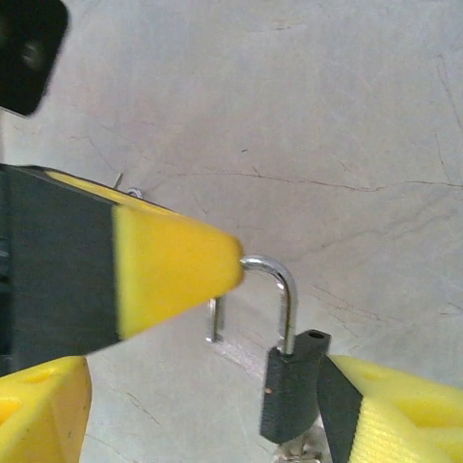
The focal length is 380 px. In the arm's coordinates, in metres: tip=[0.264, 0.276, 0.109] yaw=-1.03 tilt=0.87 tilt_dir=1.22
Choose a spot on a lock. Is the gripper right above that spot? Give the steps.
Lock: pixel (289, 396)
Spot straight below the gripper: (271, 357)
Gap right in the image ~ 0.004 m
Gap up in the image ~ -0.012 m
Image right, in the arm's axes = (cos(yaw), sin(yaw)) = (cos(-1.03), sin(-1.03)) = (0.515, -0.857)
Image up, in the arm's axes = (-sin(yaw), cos(yaw)) = (0.857, 0.515)
Move = gap right * image right + gap up * image up = 0.004 * (0.515, -0.857) + (-0.012) * (0.857, 0.515) = (-0.008, -0.010) m
Goal = tip + move = (0.264, 0.276) + (-0.008, -0.010) = (0.256, 0.266) m
Length of the move = sqrt((-0.008)**2 + (-0.010)**2) = 0.013 m
Lined up (within 0.02 m)? 0.013 < 0.02, so yes
